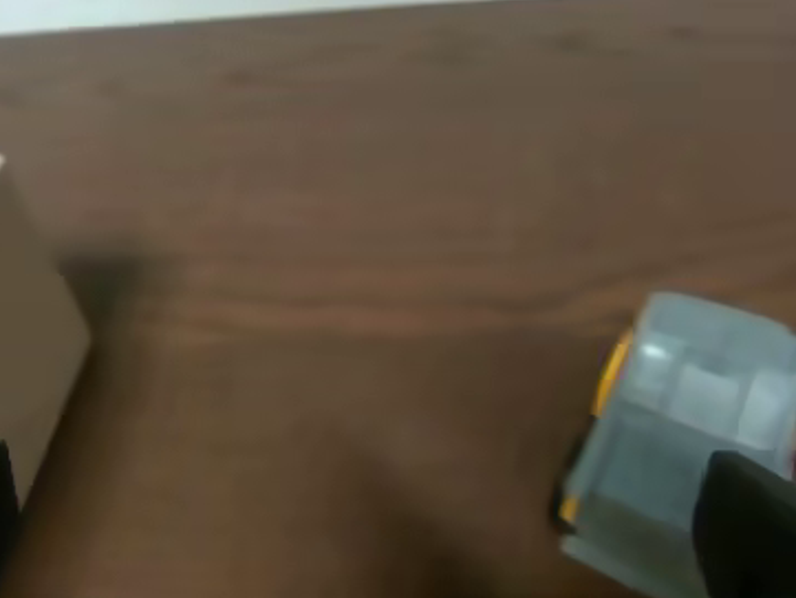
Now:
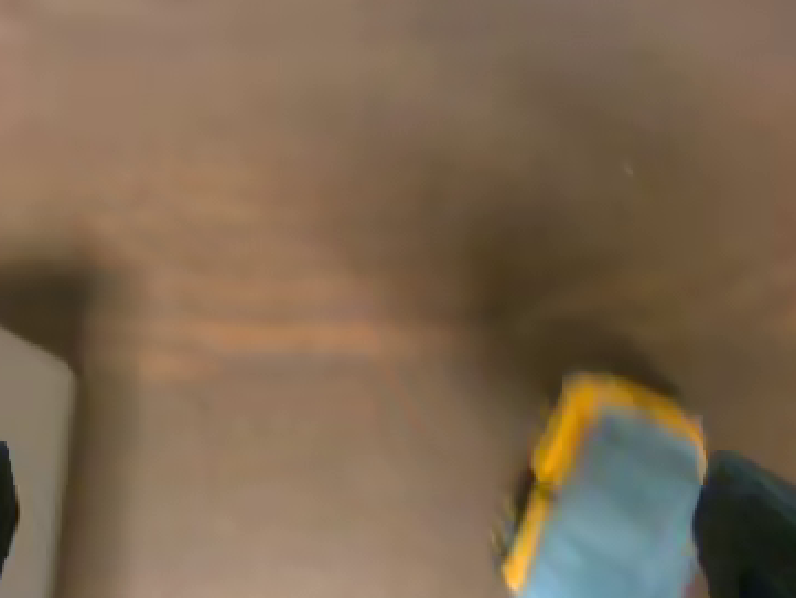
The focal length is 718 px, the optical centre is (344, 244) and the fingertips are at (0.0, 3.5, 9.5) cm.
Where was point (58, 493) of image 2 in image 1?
[48, 433]
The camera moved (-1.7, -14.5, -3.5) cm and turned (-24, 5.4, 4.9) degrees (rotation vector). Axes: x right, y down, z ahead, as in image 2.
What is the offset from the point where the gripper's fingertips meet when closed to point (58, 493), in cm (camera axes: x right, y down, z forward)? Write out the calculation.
Same point in image 1: (48, 433)
Lens distortion: small
Corrected for the turn = (48, 433) rotated by (24, -5.4, -4.9) degrees = (-21, 157)
Parallax in y = 157 - 493 = -336 px
Pixels from centre = 157 - 244 = -87 px
Depth = (focal length * move down - pixels from centre * move ahead) / parallax = (718 * (-14.5) - (-87) * (-3.5)) / (-336) = (-10411 - 304.5) / (-336) = -10715.5 / (-336) = 31.9 cm
Right of the camera ~ -12.8 cm
Down from the camera ~ 11.1 cm
Offset = (right, down, depth) - fingertips = (-12.8, 11.1, 31.9) - (0.0, 3.5, 9.5) = (-12.8, 7.6, 22.4) cm
Between the fingers? no
